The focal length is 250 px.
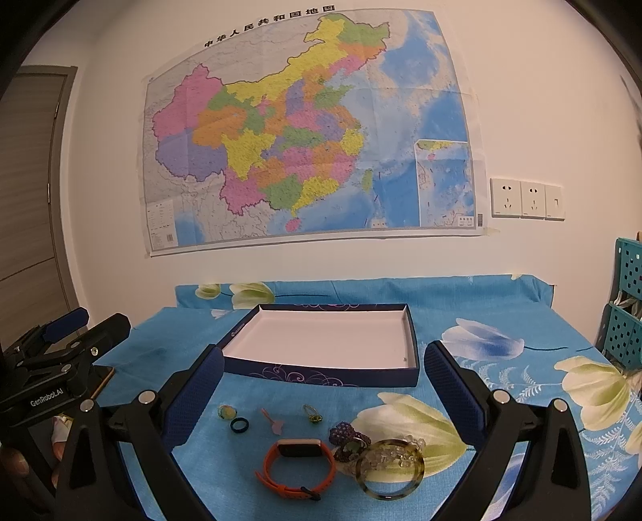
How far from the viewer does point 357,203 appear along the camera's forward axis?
1.640 ft

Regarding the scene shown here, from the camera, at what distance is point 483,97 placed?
35.8cm

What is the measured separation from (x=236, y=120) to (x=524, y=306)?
786 millimetres

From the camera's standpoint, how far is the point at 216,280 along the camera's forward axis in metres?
0.626

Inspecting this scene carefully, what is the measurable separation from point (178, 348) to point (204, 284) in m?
0.271

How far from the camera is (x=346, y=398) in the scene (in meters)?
0.272

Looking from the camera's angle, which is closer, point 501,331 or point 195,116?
point 501,331

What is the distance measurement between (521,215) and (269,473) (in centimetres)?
66.0

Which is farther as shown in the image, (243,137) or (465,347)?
(243,137)

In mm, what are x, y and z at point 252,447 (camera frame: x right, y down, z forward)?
(-74, 179, 207)

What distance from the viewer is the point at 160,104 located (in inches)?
19.46

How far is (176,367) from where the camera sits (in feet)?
1.108

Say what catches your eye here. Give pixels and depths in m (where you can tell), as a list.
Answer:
- shallow dark-blue box (321, 373): 0.292 m
- tortoiseshell bangle (388, 469)
- yellow-green ring (227, 411)
- door (28, 180)
- cloth-covered table (502, 321): 0.367 m
- large map (305, 132): 0.467 m

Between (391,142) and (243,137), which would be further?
(243,137)

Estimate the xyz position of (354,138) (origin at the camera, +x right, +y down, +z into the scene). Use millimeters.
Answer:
(66, -293, 454)

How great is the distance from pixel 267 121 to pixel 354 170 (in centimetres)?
23.6

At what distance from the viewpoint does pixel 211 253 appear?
1.986ft

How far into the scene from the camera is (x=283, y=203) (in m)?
0.529
